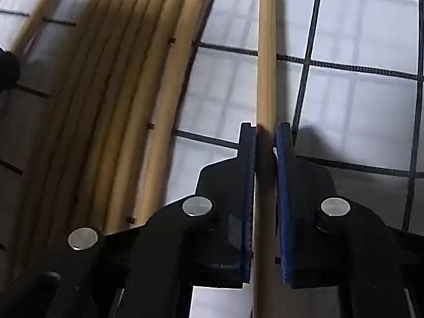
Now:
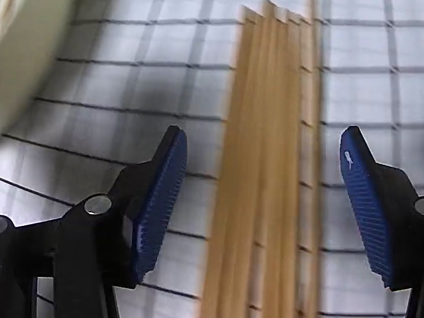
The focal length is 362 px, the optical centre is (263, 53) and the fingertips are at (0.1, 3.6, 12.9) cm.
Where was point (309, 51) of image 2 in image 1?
out of view
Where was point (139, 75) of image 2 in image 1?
out of view
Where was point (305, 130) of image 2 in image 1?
[175, 50]
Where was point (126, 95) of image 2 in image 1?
out of view
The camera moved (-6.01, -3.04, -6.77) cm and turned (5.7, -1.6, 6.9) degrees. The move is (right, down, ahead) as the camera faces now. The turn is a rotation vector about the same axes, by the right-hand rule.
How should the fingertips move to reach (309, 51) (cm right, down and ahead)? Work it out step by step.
Same point in image 1: out of view, so can't triangulate
Estimated depth ≈ 24.9 cm
Right of the camera = (x − centre x) × depth ÷ focal length = (309 − 263) × 24.9 ÷ 362 = 3.2 cm
Down from the camera = (y − centre y) × depth ÷ focal length = (51 − 53) × 24.9 ÷ 362 = -0.1 cm
From the fingertips = (right, down, depth) − fingertips = (3.2, -0.1, 24.9) − (0.1, 3.6, 12.9) = (3.1, -3.7, 12.0) cm
Between the fingers? no
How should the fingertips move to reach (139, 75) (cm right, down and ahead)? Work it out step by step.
Same point in image 1: out of view, so can't triangulate
Estimated depth ≈ 26.3 cm
Right of the camera ≈ -9.4 cm
Down from the camera ≈ 1.7 cm
From the fingertips = (right, down, depth) − fingertips = (-9.4, 1.7, 26.3) − (0.1, 3.6, 12.9) = (-9.5, -1.9, 13.4) cm
Between the fingers? no
